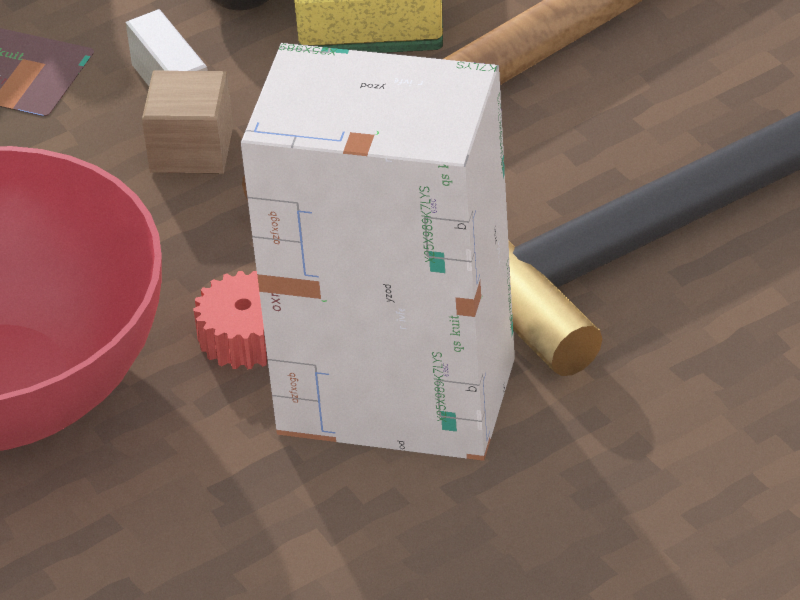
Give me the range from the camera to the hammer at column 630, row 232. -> Approximately 152 centimeters.
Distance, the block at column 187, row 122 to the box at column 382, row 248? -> Approximately 23 centimeters.
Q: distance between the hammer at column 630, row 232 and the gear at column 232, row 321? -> Approximately 18 centimeters.
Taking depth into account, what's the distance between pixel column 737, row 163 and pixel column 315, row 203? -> Approximately 26 centimeters.
